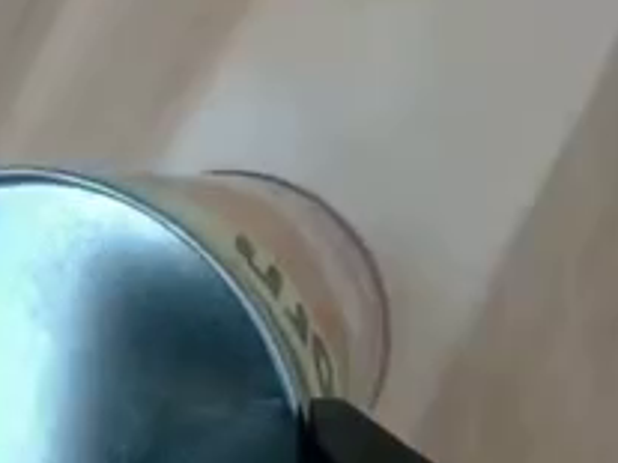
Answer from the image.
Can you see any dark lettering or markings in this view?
Yes, on the curved side.
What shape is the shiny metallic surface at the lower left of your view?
It looks round, with a curved rim.
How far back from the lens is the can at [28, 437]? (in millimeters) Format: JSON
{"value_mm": 115}
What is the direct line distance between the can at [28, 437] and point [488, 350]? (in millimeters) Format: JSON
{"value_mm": 151}
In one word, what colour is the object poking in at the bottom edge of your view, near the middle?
Black
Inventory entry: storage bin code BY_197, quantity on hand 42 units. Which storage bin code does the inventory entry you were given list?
The storage bin code listed is BY_197.
